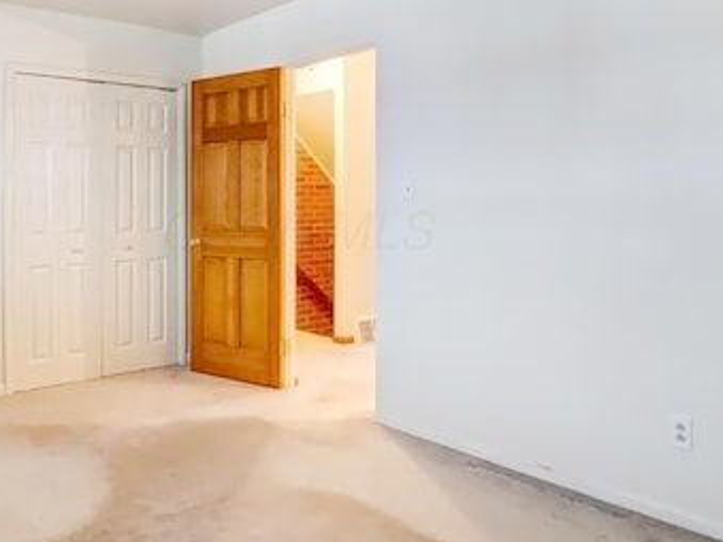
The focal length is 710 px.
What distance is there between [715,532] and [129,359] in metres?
3.61

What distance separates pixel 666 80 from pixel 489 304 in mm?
1192

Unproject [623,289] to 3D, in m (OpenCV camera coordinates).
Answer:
(1.00, 0.06, 2.84)

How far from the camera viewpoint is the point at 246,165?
14.8 ft

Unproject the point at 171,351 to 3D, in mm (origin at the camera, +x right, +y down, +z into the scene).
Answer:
(-1387, 577, 5112)

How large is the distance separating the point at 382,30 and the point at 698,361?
7.16ft

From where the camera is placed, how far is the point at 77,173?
448 cm

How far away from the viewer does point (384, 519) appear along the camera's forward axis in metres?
2.69

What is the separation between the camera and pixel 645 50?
272 centimetres

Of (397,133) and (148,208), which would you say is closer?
(397,133)

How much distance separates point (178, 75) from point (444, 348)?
2.84m

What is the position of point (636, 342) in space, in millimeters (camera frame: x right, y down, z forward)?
(1032, 264, 2823)

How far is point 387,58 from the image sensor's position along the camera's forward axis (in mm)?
3684

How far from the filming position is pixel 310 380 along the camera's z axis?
15.6 feet

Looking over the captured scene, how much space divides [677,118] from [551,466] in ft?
4.87

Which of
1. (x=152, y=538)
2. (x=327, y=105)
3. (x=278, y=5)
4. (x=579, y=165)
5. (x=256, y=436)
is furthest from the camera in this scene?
(x=327, y=105)

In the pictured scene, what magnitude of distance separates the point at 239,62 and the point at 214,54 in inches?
14.1

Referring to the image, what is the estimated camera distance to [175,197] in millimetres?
5024

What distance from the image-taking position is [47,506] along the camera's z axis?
2681mm

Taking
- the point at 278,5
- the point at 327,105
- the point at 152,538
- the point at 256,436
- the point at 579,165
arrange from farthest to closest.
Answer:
1. the point at 327,105
2. the point at 278,5
3. the point at 256,436
4. the point at 579,165
5. the point at 152,538

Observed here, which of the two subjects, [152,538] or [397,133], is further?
[397,133]

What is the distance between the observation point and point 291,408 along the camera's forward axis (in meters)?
4.09

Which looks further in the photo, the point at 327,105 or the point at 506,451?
the point at 327,105
